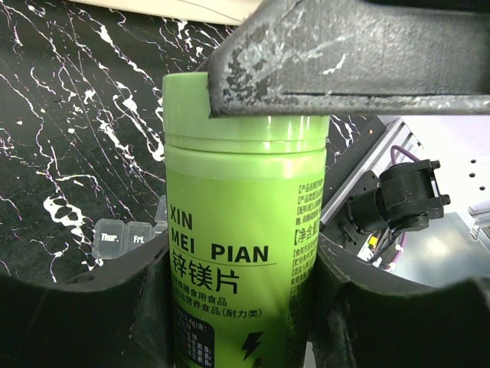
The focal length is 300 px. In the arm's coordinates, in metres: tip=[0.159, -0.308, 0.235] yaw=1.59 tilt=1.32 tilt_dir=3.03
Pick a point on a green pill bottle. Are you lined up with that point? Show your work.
Green pill bottle: pixel (246, 175)
Spot straight below the gripper: (242, 225)
Error right in the picture: about -0.035 m
Error up in the picture: about -0.012 m, ignoring height (the point only appears above the landing spot because of the viewpoint)
Picture right, in the arm's axes = (cos(yaw), sin(yaw)) = (cos(1.59), sin(1.59)) = (-0.019, 1.000)
Picture up, in the arm's axes = (-sin(yaw), cos(yaw)) = (-1.000, -0.019)
Move = error right * picture right + error up * picture up = -0.035 * (-0.019, 1.000) + (-0.012) * (-1.000, -0.019) = (0.013, -0.035) m
New position = tip + move = (0.159, -0.308) + (0.013, -0.035) = (0.172, -0.343) m
Length of the move = sqrt(0.013^2 + (-0.035)^2) = 0.037 m
Lined up (within 0.02 m)? 0.037 >= 0.02, so no
